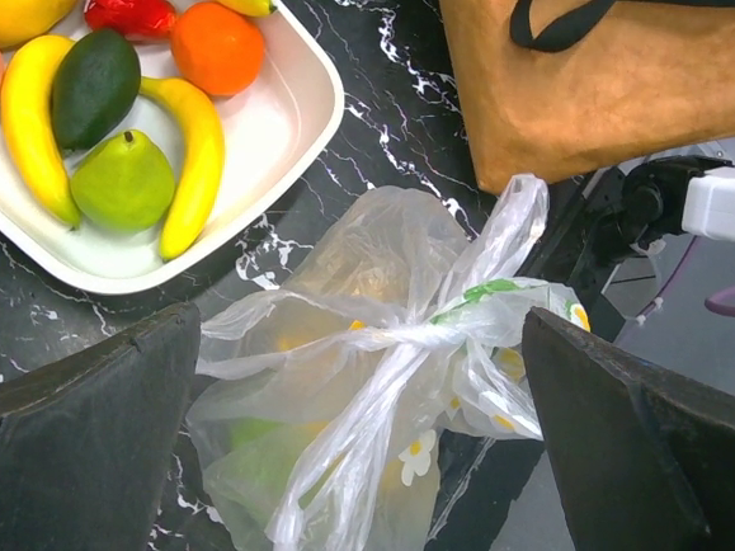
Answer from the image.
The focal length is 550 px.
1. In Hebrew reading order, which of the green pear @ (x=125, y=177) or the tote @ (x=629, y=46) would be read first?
the tote
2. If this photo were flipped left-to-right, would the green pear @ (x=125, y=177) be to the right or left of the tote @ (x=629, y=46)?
right
